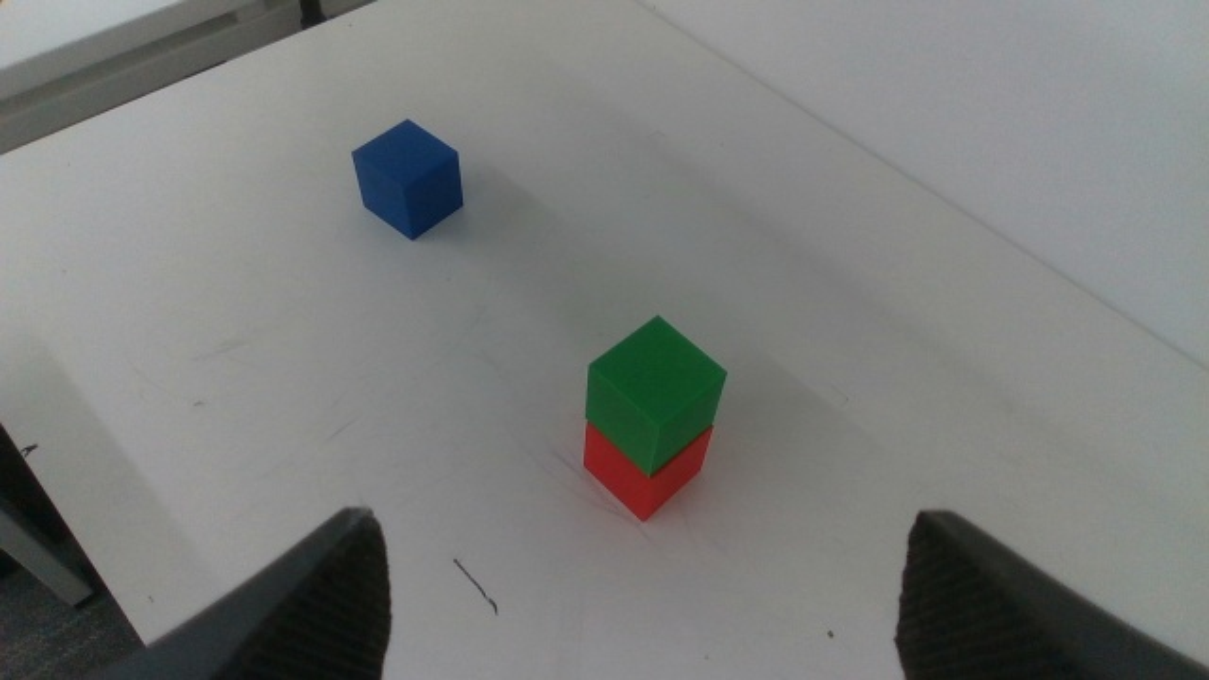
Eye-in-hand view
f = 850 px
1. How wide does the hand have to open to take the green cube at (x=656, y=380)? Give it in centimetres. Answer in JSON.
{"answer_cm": 6.8}
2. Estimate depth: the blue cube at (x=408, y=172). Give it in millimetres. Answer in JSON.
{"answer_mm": 560}
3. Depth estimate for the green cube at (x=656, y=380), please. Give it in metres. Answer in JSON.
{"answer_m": 0.415}
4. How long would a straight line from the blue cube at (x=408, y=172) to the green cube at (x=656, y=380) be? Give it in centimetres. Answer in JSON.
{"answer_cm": 24.7}
